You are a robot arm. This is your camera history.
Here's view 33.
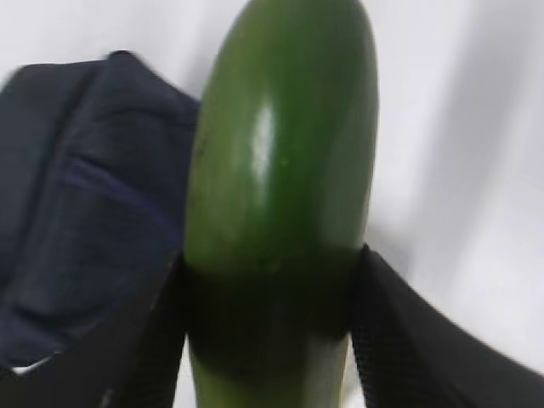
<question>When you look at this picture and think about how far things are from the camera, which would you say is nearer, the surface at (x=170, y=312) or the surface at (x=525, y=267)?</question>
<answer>surface at (x=170, y=312)</answer>
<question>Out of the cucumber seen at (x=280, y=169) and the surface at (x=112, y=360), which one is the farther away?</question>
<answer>cucumber seen at (x=280, y=169)</answer>
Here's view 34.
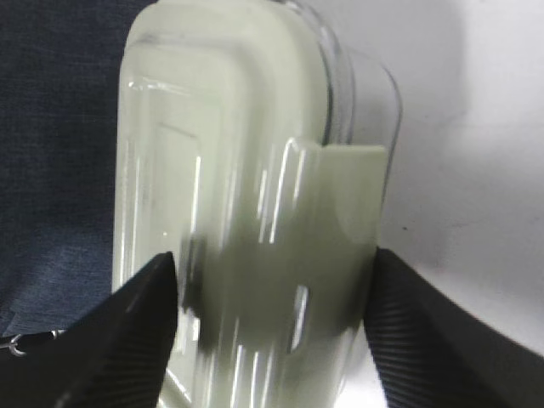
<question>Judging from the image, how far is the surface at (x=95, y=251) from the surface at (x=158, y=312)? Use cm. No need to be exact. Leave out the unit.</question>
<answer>17</answer>
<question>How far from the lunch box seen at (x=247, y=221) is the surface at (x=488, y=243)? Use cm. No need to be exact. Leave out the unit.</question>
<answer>7</answer>
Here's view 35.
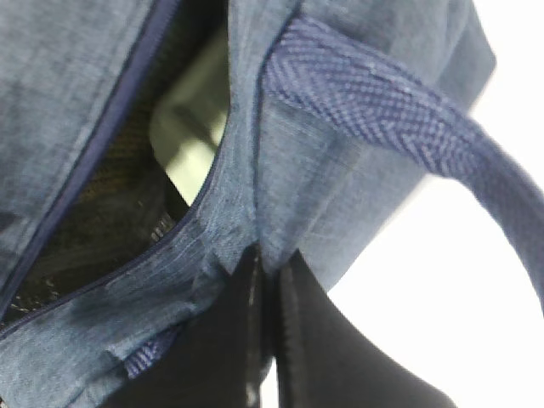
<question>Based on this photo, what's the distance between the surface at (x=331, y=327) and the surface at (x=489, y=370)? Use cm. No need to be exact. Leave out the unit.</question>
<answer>23</answer>
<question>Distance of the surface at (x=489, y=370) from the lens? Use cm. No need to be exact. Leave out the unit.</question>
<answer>25</answer>
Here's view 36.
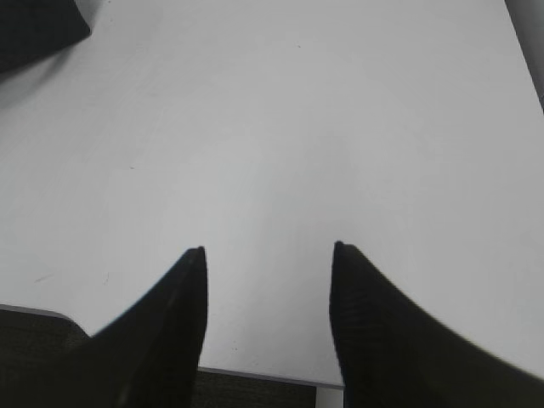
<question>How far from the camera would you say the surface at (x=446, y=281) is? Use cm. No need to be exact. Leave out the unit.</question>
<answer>36</answer>
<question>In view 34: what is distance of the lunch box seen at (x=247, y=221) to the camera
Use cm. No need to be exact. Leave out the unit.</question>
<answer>10</answer>
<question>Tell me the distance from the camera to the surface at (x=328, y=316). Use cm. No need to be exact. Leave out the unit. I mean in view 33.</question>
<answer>10</answer>
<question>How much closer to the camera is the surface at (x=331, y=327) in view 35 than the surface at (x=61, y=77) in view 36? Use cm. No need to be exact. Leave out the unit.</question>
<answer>38</answer>
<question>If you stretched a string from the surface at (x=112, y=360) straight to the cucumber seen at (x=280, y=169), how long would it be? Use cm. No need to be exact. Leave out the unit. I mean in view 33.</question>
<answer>5</answer>
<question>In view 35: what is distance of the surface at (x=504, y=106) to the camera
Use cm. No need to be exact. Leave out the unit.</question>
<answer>25</answer>
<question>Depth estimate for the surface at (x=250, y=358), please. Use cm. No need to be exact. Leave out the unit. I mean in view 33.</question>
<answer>10</answer>
